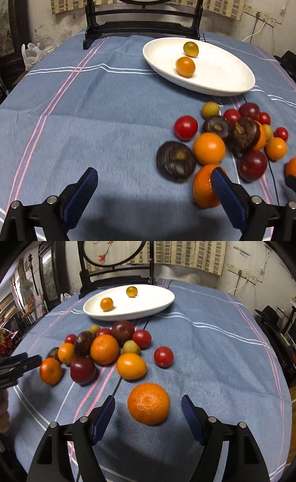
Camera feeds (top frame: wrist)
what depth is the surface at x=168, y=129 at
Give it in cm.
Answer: I'd say 19.3 centimeters.
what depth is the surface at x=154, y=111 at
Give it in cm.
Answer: I'd say 21.4 centimeters.
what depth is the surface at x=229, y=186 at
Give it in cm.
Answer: I'd say 7.6 centimeters.
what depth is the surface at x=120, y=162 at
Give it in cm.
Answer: I'd say 15.9 centimeters.
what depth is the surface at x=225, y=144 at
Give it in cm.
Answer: I'd say 17.8 centimeters.
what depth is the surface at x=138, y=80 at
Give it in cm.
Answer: I'd say 26.3 centimeters.
